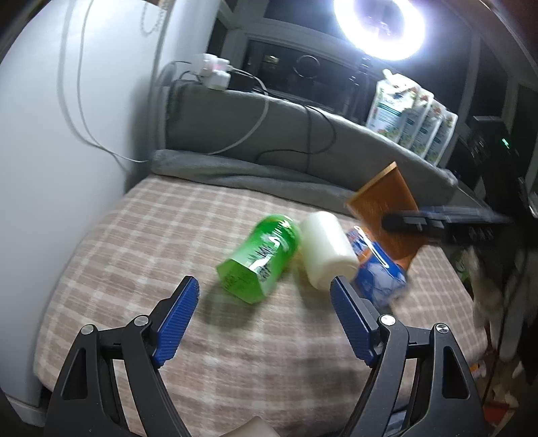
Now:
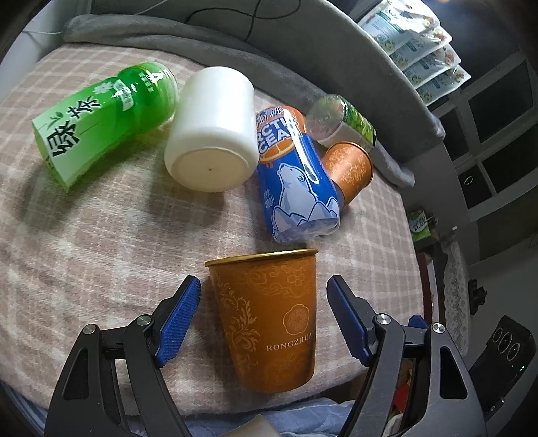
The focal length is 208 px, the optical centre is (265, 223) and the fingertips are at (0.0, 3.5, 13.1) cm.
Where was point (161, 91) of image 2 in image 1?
[295, 236]
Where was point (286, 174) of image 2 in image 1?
[373, 269]
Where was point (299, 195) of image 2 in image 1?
[383, 277]
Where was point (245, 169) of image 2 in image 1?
[354, 273]
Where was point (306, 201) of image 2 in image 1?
[388, 280]
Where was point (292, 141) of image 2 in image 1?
[369, 248]
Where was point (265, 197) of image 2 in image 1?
[363, 284]
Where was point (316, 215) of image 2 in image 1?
[395, 286]
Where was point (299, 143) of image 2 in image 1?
[373, 248]
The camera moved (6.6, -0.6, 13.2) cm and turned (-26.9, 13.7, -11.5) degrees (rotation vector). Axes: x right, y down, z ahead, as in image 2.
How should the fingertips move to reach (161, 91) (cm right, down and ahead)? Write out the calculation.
Same point in image 1: (295, 236)
Lens distortion: too large to triangulate
Estimated depth ≈ 12.1 cm
Right of the camera ≈ -8.0 cm
Down from the camera ≈ -10.2 cm
Offset = (right, down, depth) - fingertips = (-8.0, -10.2, 12.1) - (0.0, 3.5, 13.1) = (-8.0, -13.7, -1.0) cm
Would closing now pinch that exact spot? no
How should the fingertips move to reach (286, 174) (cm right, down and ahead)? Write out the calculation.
Same point in image 1: (373, 269)
Lens distortion: too large to triangulate
Estimated depth ≈ 15.8 cm
Right of the camera = (x - centre x) * depth / focal length = (286 - 265) * 15.8 / 208 = 1.6 cm
Down from the camera = (y - centre y) * depth / focal length = (174 - 223) * 15.8 / 208 = -3.7 cm
Offset = (right, down, depth) - fingertips = (1.6, -3.7, 15.8) - (0.0, 3.5, 13.1) = (1.6, -7.2, 2.7) cm
Would closing now pinch that exact spot? no
